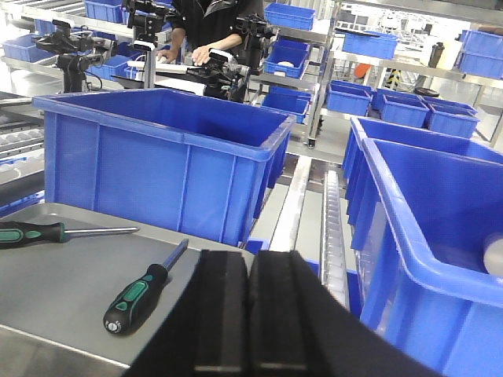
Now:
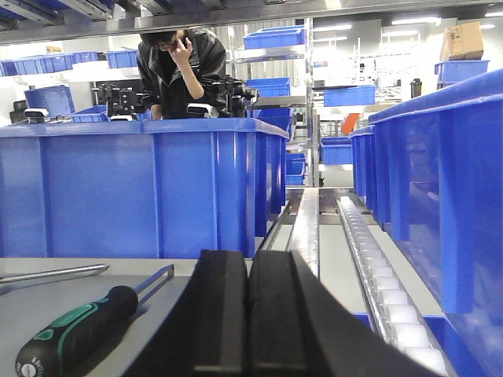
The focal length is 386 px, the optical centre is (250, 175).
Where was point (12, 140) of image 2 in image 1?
[78, 119]
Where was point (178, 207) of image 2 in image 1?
[198, 199]
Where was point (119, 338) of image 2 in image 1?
[155, 301]
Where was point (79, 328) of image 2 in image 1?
[138, 300]
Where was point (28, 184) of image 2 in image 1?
[86, 153]
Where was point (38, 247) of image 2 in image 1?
[87, 201]
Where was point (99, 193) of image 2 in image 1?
[140, 174]
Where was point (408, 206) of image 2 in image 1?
[366, 232]
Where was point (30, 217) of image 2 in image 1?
[83, 178]
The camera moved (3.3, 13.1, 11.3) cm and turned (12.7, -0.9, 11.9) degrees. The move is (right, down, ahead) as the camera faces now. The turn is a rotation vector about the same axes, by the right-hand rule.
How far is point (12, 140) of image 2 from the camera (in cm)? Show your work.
Same point in image 1: (78, 119)
Lens distortion: small
With the camera's turn undone = (78, 119) rotated by (-12.7, 0.9, -11.9) degrees = (86, 240)
Disparity in y = 240 − 140 = 100 px
Pixels from centre = 240 − 175 = 65 px
Depth = (focal length × move down − pixels from centre × move ahead) / disparity = (386 × 13.1 − 65 × 11.3) / 100 = (5056.6 − 734.5) / 100 = 4322.1 / 100 = 43.2 cm
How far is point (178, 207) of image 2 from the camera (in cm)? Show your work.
Same point in image 1: (198, 199)
Lens distortion: small
With the camera's turn undone = (198, 199) rotated by (-12.7, 0.9, -11.9) degrees = (218, 297)
Disparity in y = 297 − 207 = 90 px
Pixels from centre = 297 − 175 = 122 px
Depth = (focal length × move down − pixels from centre × move ahead) / disparity = (386 × 13.1 − 122 × 11.3) / 90 = (5056.6 − 1378.6) / 90 = 3678 / 90 = 40.9 cm
